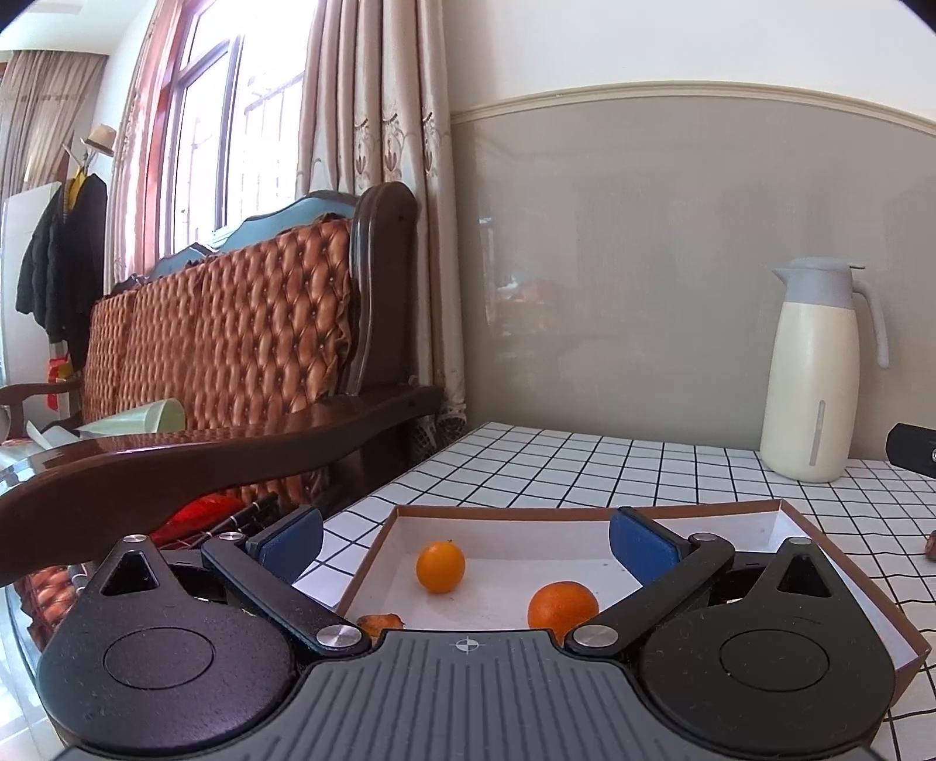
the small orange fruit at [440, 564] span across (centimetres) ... 3.7
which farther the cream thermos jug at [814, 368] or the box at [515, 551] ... cream thermos jug
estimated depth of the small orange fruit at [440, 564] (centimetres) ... 29.2
